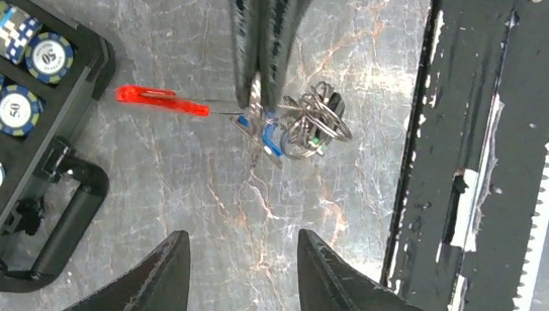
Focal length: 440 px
What distance is point 131,45 from the camera at in mm? Roughly is fine. Number only.
Answer:
399
What's the as-the-crow-flies distance from point 131,45 to point 264,247 in mm? Roughly is fine. Number only.
Answer:
222
Determine the distance from point 311,89 to point 349,76. [mm] Roughly is fine. Number only.
Answer:
36
Measure how far point 81,282 and point 542,180 are from each other. [mm] Roughly is fine. Number only.
Answer:
432
Estimate how far from the lens point 349,76 is. [mm] Roughly is fine. Number only.
Answer:
399
Camera distance of point 311,89 in mm? Roughly is fine. Number only.
Answer:
393
